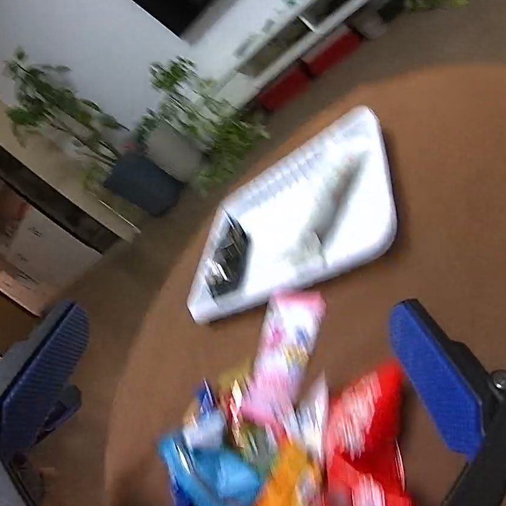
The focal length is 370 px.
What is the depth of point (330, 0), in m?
1.803
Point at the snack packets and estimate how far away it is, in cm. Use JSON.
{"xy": [284, 470], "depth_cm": 19.3}
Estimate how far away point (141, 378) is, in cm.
48.5
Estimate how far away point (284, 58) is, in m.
2.004
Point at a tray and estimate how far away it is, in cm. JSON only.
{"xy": [380, 201], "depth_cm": 29.7}
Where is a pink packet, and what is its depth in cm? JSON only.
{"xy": [284, 357], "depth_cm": 28.6}
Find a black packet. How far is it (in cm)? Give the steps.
Pixel: (231, 255)
Endpoints: (210, 251), (246, 265)
Apparent span = √((246 - 210)² + (265 - 251)²) = 39 px
Real span ≈ 4.8 cm
Depth = focal length × real span / apparent span = 370 × 4.8 / 39 = 45.5 cm
